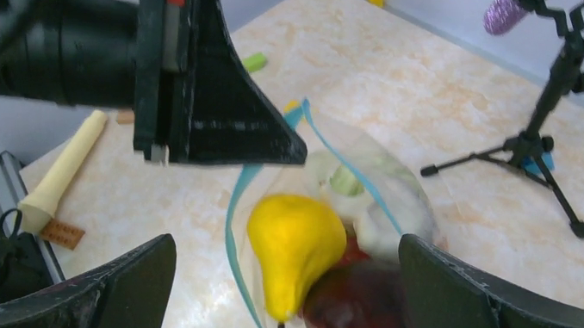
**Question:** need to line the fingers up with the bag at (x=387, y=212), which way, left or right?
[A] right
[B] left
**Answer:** [A] right

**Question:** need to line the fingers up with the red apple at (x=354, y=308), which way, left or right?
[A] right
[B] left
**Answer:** [A] right

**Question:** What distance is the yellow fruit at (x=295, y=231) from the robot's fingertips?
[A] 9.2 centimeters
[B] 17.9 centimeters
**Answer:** [A] 9.2 centimeters

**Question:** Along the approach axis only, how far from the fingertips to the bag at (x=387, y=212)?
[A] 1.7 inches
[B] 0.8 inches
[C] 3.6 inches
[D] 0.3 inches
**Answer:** [C] 3.6 inches

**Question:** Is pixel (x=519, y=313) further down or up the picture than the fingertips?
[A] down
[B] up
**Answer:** [A] down

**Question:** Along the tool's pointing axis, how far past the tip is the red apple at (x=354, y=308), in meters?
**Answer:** 0.010 meters

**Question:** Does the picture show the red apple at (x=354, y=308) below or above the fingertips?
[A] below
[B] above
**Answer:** [A] below

